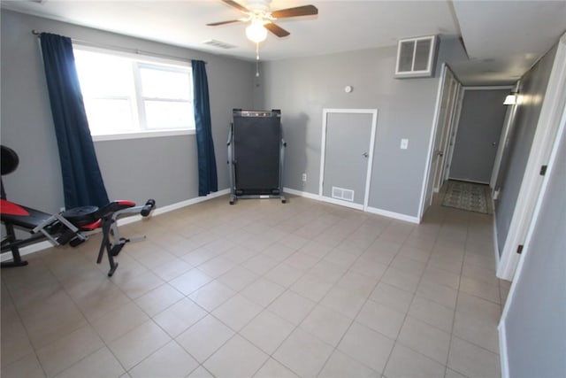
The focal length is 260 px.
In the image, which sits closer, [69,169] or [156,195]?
[69,169]

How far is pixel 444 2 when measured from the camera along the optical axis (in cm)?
212

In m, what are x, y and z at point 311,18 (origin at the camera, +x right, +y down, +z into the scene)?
(0.28, -1.64, 2.50)

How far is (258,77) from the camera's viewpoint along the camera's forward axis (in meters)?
5.07

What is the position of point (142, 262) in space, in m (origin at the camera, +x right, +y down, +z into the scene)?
(-1.47, 0.77, 2.73)

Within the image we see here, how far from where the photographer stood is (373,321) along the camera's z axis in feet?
6.55

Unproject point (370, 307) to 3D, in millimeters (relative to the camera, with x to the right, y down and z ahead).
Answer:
(716, 974, 2145)

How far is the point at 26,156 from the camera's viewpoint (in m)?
2.72

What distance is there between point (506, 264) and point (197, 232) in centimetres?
343

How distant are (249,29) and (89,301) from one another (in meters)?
2.61

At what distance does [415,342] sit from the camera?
1.82 m

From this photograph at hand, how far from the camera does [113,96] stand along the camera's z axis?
3363 mm

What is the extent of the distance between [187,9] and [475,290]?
12.1 feet

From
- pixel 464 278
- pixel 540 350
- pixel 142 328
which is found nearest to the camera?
pixel 540 350

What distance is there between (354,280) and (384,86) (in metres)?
2.75

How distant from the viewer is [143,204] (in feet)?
12.6

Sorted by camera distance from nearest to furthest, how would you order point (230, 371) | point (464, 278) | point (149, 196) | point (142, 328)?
point (230, 371)
point (142, 328)
point (464, 278)
point (149, 196)

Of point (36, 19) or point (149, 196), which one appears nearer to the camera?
point (36, 19)

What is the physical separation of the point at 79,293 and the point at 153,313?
774 millimetres

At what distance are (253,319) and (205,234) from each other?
165 centimetres

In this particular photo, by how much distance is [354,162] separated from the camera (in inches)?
168

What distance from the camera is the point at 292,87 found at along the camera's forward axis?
4.68 metres

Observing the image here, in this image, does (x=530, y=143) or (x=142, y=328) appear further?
(x=530, y=143)
